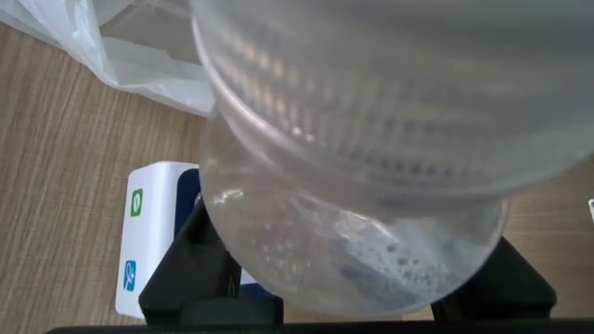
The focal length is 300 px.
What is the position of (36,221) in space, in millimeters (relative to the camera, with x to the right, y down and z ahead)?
(-157, 34, 182)

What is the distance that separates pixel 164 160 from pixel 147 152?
0.047ft

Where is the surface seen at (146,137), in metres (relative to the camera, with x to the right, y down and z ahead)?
(-0.117, -0.021, 0.236)

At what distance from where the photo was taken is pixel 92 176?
206 mm

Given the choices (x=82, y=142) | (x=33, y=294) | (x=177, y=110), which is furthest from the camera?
(x=177, y=110)

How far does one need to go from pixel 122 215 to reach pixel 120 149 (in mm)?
48

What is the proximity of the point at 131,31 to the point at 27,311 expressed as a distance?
200 mm

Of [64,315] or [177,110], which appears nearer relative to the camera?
[64,315]

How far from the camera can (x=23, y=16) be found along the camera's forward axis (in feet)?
0.62

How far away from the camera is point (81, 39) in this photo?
157 millimetres

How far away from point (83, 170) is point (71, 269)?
0.210ft

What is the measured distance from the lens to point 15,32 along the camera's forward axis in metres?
0.20

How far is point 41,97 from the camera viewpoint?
19.6 cm

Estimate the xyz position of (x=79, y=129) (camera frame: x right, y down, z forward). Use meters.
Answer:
(-0.148, -0.024, 0.207)

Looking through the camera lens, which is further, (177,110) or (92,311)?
(177,110)

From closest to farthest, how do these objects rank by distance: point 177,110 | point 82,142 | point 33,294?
point 33,294, point 82,142, point 177,110

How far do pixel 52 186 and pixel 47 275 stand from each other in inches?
2.12

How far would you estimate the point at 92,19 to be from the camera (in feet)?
0.53

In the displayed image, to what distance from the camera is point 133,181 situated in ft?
0.69

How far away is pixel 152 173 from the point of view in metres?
0.19

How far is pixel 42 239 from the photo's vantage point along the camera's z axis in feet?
0.60

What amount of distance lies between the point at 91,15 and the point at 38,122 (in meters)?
0.08
